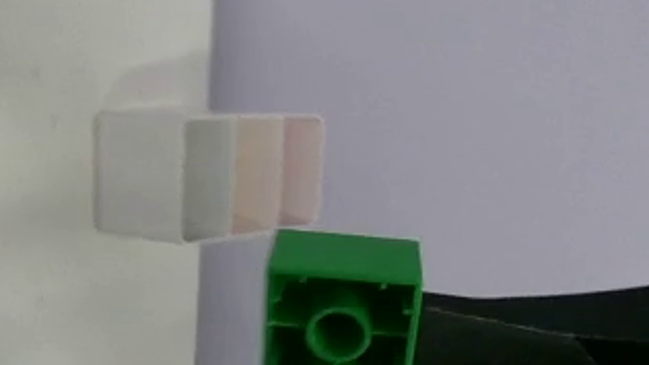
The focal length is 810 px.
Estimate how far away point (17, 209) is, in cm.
51.1
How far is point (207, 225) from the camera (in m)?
0.631
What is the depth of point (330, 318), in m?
0.170
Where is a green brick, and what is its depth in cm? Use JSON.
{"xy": [340, 291], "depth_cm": 16.5}
